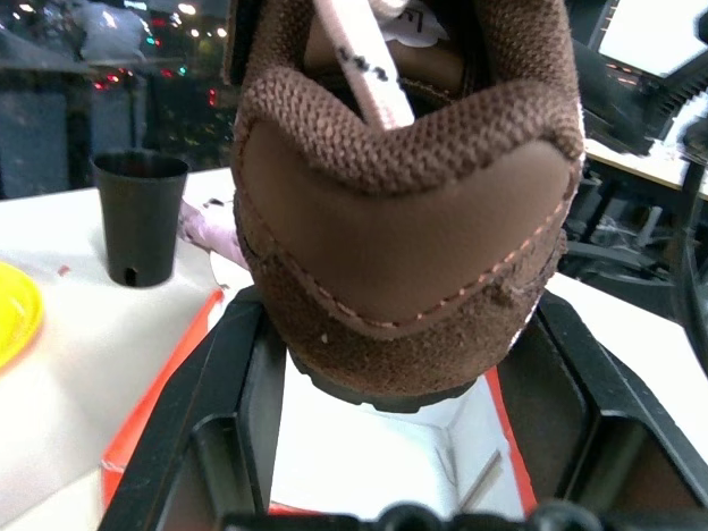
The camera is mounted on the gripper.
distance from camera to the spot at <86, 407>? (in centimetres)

29.5 cm.

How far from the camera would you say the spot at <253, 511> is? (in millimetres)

69 mm.

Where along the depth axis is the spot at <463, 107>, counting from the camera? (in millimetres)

55 mm.

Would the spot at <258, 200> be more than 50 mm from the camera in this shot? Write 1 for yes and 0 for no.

1

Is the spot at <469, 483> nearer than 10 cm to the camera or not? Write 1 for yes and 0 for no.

0

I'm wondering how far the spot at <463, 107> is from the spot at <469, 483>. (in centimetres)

28.5 cm.

